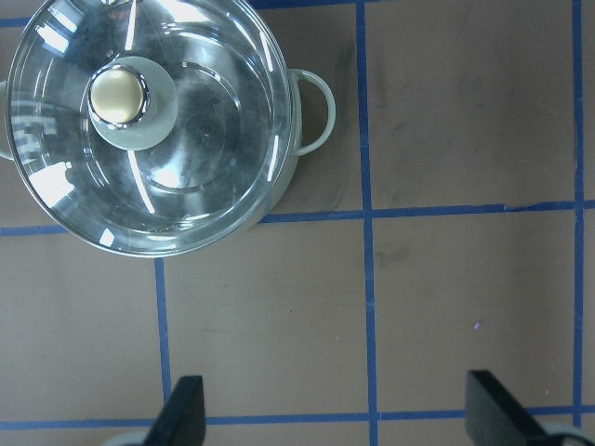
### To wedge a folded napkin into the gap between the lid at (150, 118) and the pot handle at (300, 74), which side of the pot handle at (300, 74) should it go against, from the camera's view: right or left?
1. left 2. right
1. left

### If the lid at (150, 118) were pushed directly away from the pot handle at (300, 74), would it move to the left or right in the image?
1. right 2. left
2. left

